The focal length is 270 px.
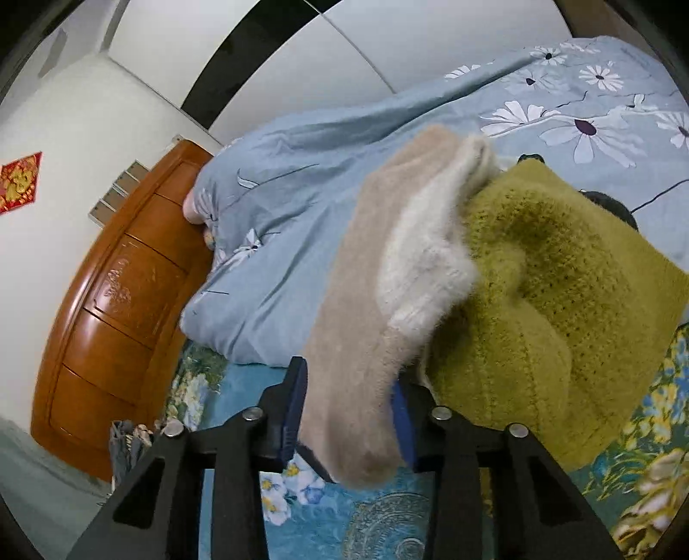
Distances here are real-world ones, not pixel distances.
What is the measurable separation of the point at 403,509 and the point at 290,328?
13.70 inches

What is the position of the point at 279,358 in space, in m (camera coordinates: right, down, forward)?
(-0.118, 0.115, 0.467)

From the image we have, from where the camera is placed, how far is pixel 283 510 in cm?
32.6

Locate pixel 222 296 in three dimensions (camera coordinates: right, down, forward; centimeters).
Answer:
(-27.1, 0.2, 55.2)

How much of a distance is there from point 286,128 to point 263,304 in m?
0.475

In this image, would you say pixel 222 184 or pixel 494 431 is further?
pixel 222 184

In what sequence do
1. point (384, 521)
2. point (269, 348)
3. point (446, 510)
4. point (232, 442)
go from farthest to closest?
point (269, 348)
point (384, 521)
point (232, 442)
point (446, 510)

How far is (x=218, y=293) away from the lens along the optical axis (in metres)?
0.557

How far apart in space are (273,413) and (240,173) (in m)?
0.734

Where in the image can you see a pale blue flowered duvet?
(302, 203)

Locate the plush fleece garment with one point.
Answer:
(370,310)

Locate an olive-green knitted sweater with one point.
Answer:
[560, 310]

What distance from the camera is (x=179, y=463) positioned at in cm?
5.2

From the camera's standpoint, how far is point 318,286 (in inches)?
18.09

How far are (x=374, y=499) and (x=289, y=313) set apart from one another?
341 millimetres

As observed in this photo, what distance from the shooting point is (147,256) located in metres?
0.900

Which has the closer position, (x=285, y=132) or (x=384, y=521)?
(x=384, y=521)

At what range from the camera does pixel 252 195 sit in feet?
2.169

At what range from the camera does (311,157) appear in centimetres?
61.6

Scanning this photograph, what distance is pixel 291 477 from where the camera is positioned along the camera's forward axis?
1.164 feet

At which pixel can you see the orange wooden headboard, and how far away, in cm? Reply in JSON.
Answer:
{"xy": [116, 310], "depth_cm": 77.8}
